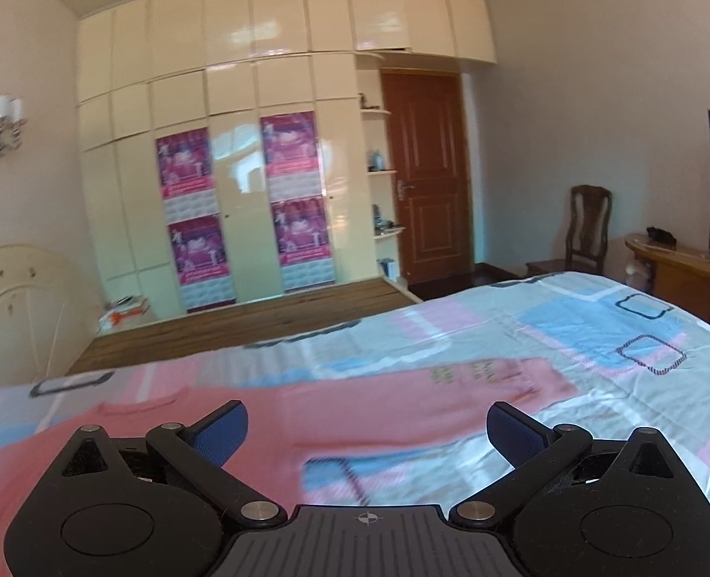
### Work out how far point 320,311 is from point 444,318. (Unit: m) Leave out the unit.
1.24

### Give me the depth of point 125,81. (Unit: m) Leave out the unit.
1.92

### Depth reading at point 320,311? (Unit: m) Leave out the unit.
1.83

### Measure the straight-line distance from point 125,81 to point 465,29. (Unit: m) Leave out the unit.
2.55

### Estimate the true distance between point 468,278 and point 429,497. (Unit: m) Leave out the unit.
3.24

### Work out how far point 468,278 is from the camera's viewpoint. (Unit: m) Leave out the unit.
3.35

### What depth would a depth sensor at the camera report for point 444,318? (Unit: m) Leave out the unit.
0.63

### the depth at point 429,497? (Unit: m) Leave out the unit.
0.28

